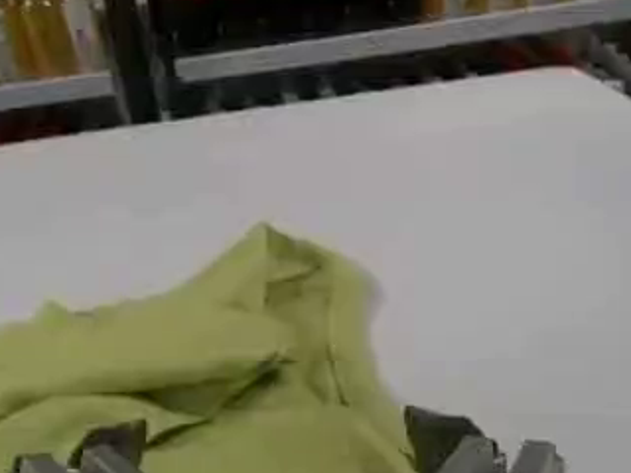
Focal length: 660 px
How far is point 26,239 from me, looking through this camera in centimetres? Return JSON.

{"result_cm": 47.0}

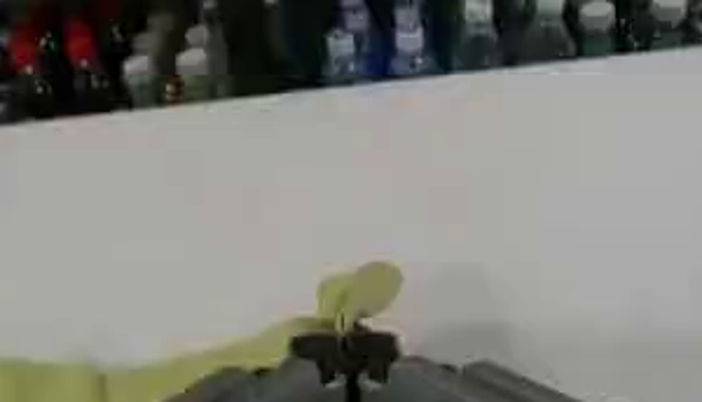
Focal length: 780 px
How far is point 209,192 from me, looking through this camera in centimetres? Return JSON.

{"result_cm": 33.5}

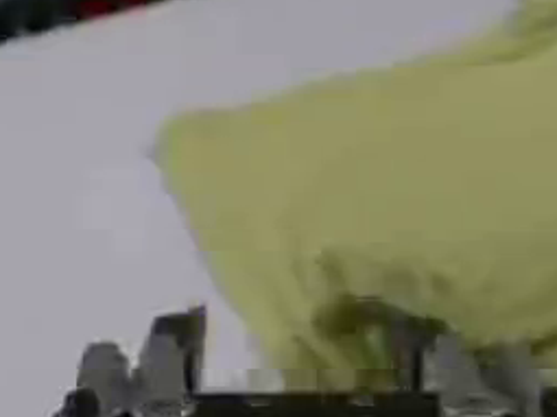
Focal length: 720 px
How far is point 14,1 from me, looking through this camera in centimetres? Return JSON.

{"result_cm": 128.1}

